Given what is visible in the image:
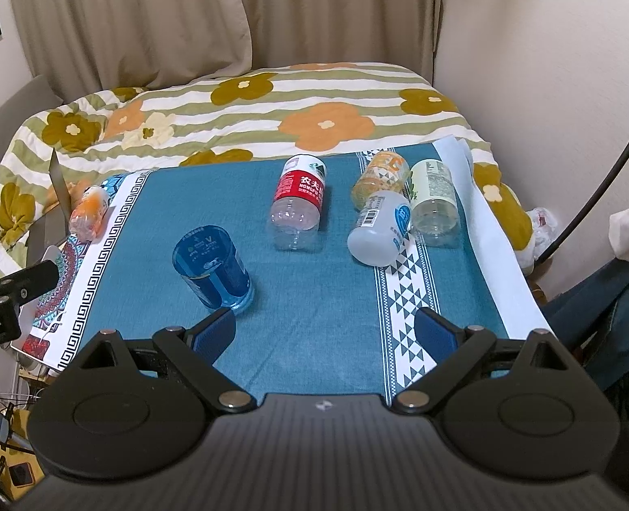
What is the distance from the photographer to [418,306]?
0.320 m

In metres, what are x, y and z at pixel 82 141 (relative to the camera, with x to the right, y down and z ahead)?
(-1.012, -0.472, 0.955)

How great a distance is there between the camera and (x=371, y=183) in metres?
0.361

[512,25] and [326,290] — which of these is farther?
[512,25]

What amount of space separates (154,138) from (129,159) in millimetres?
140

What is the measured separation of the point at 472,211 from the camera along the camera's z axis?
0.336 metres

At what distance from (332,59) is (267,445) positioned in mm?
1589

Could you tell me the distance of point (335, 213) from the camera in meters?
0.408

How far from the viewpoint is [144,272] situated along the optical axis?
1.221 feet

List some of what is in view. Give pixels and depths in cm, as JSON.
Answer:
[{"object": "red-label bottle", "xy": [298, 204], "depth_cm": 34.8}]

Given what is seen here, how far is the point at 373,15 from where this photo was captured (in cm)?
108.0

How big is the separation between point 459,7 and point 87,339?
1.504 m

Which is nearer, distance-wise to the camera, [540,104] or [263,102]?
[540,104]

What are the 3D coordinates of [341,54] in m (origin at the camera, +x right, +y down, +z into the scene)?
(0.130, -0.988, 1.253)

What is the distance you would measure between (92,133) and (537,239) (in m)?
1.720

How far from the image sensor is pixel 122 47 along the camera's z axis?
1.039 m

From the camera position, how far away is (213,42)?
43.05 inches
